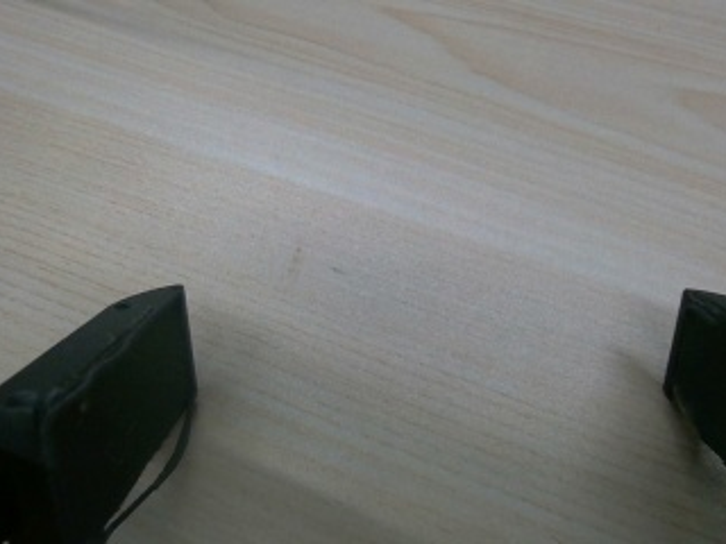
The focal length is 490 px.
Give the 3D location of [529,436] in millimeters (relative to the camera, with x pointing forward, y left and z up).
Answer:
(93, -32, -32)

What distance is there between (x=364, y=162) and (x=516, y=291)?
0.050m

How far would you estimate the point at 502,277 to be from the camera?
0.109 m

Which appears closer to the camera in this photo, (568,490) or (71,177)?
(568,490)

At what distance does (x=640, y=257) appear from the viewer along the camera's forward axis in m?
0.110

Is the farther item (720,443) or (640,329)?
(640,329)

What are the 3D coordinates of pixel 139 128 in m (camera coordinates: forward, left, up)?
(0.133, 0.059, 0.038)

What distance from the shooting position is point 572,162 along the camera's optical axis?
0.403 ft

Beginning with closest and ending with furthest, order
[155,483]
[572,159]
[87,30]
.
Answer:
[155,483] < [572,159] < [87,30]

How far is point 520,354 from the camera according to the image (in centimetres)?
10.0

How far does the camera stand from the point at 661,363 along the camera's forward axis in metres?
0.098

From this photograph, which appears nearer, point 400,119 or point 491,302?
point 491,302

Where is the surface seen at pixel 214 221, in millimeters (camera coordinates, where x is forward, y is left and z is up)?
(118, 35, 12)

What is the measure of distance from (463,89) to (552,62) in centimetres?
2.9

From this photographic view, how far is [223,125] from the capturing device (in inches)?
5.21

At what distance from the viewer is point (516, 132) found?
5.04 inches

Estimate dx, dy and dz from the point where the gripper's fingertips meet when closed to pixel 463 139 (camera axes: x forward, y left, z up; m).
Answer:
(0.016, -0.013, 0.041)

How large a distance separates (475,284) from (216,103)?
86mm

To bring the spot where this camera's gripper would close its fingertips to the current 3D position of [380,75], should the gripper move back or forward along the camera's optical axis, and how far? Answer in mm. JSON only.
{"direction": "forward", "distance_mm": 27}

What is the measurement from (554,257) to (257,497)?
8.0 centimetres

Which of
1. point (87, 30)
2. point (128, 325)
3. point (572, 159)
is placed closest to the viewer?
point (128, 325)

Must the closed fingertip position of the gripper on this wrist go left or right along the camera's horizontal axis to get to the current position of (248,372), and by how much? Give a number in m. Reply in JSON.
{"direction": "left", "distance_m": 0.037}

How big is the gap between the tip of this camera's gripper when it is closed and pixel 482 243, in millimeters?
19

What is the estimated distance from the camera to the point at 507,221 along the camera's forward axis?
0.379 feet

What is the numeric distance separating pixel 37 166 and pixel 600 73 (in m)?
0.153

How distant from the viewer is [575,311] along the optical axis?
0.104 meters

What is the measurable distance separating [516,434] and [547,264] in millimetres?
39
